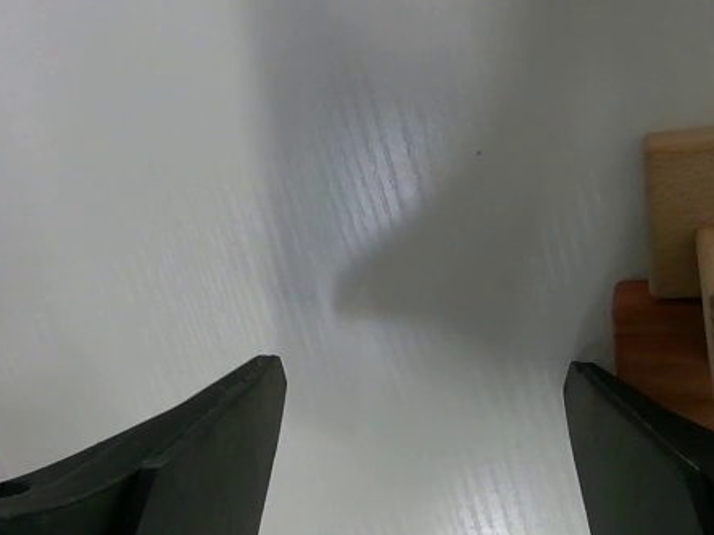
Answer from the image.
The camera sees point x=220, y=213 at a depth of 169 millimetres.
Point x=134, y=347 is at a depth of 201 millimetres.
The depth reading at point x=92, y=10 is 162 millimetres.
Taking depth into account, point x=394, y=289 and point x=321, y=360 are 32 millimetres apart.
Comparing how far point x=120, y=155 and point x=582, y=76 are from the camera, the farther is point x=120, y=155.
